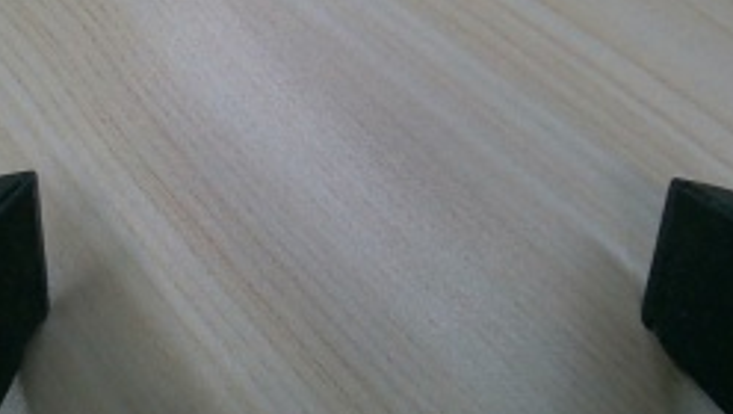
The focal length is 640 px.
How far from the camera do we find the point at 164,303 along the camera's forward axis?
3.82 inches

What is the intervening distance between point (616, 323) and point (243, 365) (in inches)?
2.22

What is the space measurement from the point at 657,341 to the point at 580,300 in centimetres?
1.2

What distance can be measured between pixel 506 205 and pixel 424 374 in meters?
0.03

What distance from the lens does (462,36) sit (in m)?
0.12

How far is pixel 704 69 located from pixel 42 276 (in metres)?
0.12

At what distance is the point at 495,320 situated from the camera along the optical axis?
0.336ft

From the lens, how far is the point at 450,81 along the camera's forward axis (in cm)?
11.8

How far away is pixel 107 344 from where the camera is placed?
9.4cm

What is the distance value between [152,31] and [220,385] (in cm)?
6.6

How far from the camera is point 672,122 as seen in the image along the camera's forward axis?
12.0 cm

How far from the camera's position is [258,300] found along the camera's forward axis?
99mm

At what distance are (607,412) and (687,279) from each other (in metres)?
0.03

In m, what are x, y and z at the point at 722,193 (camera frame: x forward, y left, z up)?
(0.082, -0.041, 0.002)

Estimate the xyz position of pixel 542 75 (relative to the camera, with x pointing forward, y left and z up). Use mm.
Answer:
(121, -32, 24)

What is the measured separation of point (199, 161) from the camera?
0.350ft

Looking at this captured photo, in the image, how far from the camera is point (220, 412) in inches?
3.64

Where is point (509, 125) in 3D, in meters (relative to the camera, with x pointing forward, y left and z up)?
(0.116, -0.025, 0.015)
